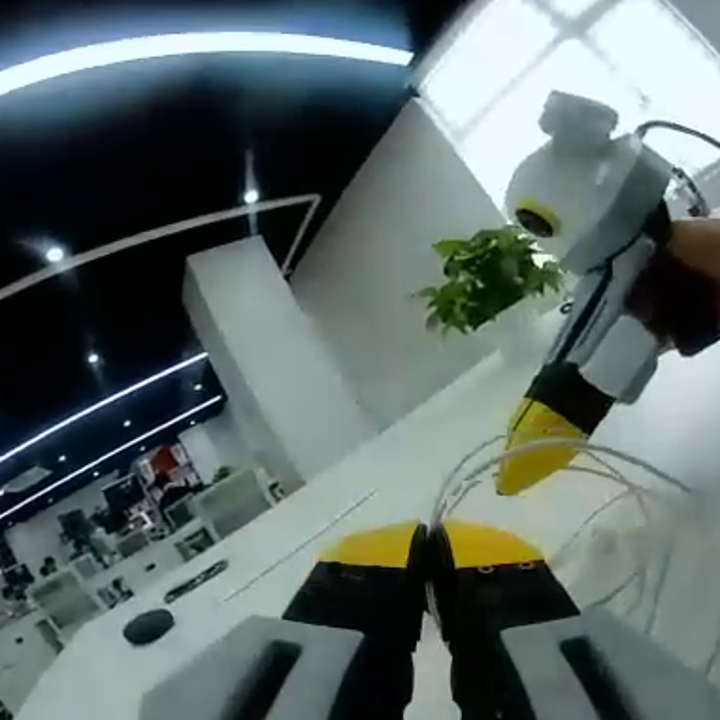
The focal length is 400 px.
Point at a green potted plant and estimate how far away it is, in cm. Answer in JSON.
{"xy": [490, 268], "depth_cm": 91.7}
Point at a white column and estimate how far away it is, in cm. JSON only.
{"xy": [298, 417], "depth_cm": 275.5}
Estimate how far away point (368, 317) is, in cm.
373.0
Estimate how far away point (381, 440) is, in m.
1.087
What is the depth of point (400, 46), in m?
2.169
